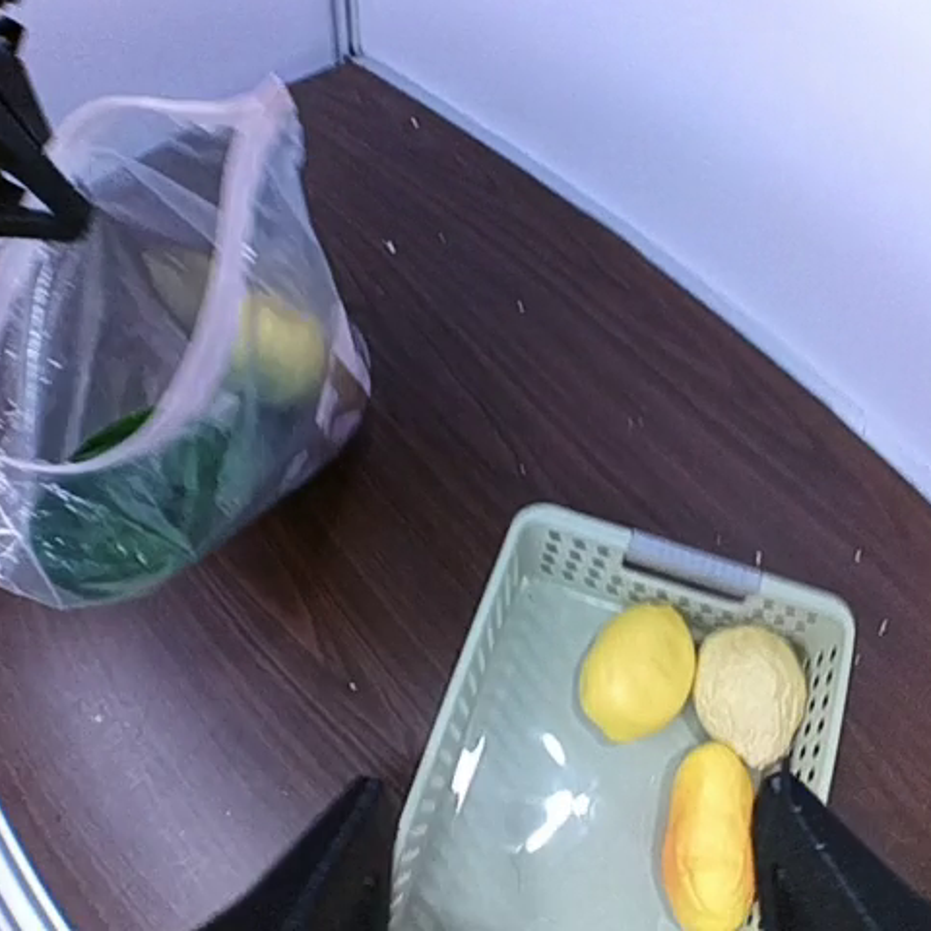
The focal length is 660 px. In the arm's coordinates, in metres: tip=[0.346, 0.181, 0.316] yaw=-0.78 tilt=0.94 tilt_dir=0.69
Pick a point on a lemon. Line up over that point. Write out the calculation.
Lemon: pixel (637, 677)
Going straight down, the gripper lands at: (507, 807)
Error right in the picture: about 0.070 m
Error up in the picture: about 0.073 m
Picture right, in the arm's axes = (cos(yaw), sin(yaw)) = (cos(-0.78), sin(-0.78)) = (0.711, -0.703)
Picture up, in the arm's axes = (-sin(yaw), cos(yaw)) = (0.703, 0.711)
Move = error right * picture right + error up * picture up = 0.070 * (0.711, -0.703) + 0.073 * (0.703, 0.711) = (0.101, 0.003) m
New position = tip + move = (0.346, 0.181) + (0.101, 0.003) = (0.447, 0.184) m
Length of the move = sqrt(0.101^2 + 0.003^2) = 0.101 m
Lined up before the move (within 0.02 m)? 0.101 >= 0.02, so no
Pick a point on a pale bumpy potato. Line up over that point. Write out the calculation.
Pale bumpy potato: pixel (747, 677)
Going straight down, the gripper lands at: (507, 807)
Error right in the picture: about 0.130 m
Error up in the picture: about 0.069 m
Picture right, in the arm's axes = (cos(yaw), sin(yaw)) = (cos(-0.78), sin(-0.78)) = (0.711, -0.703)
Picture up, in the arm's axes = (-sin(yaw), cos(yaw)) = (0.703, 0.711)
Move = error right * picture right + error up * picture up = 0.130 * (0.711, -0.703) + 0.069 * (0.703, 0.711) = (0.141, -0.042) m
New position = tip + move = (0.346, 0.181) + (0.141, -0.042) = (0.487, 0.139) m
Length of the move = sqrt(0.141^2 + (-0.042)^2) = 0.147 m
Lined up before the move (within 0.02 m)? 0.147 >= 0.02, so no
